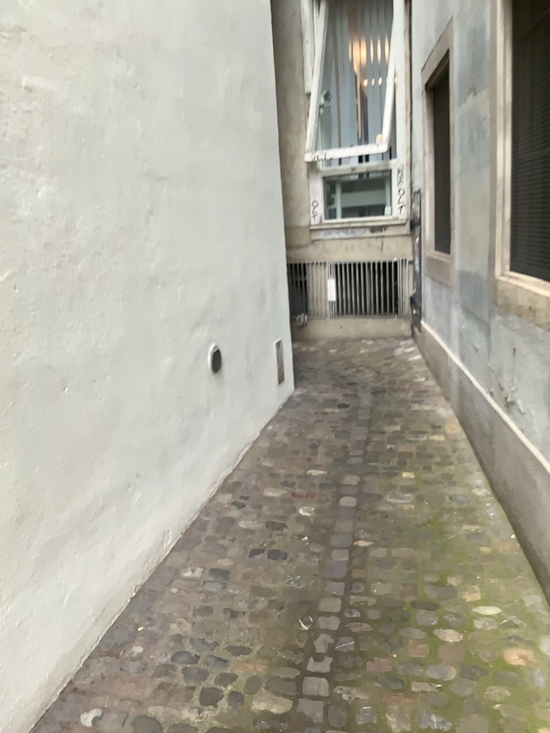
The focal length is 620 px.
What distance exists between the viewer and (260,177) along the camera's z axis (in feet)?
13.4

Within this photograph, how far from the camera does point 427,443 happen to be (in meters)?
3.61

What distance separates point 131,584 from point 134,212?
1499mm

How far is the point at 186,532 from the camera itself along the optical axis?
288 centimetres

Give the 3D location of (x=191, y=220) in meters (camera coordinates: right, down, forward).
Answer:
(-0.40, -0.67, 3.01)

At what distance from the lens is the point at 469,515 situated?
9.32 feet

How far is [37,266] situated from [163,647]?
1.38m

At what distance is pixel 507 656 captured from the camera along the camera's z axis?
6.67 feet

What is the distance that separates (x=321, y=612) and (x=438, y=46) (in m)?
3.65

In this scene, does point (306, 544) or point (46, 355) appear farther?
point (306, 544)

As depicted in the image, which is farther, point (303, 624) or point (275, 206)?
point (275, 206)

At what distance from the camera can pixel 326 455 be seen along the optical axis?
3.57m

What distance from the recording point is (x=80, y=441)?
7.05 feet

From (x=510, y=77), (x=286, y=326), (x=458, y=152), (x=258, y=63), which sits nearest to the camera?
(x=510, y=77)

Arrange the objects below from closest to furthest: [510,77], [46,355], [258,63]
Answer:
[46,355]
[510,77]
[258,63]

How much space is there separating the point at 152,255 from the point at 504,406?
5.58 ft

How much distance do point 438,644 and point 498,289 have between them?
1.49 metres

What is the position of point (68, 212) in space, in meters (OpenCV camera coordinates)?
(-0.69, -0.50, 2.08)

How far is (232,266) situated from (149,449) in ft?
4.38

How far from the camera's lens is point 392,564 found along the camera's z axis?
2.55 m

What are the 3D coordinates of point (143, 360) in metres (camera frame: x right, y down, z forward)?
(-0.54, 0.01, 2.57)

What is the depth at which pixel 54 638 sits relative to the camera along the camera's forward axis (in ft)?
6.57

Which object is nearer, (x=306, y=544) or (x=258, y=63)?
(x=306, y=544)
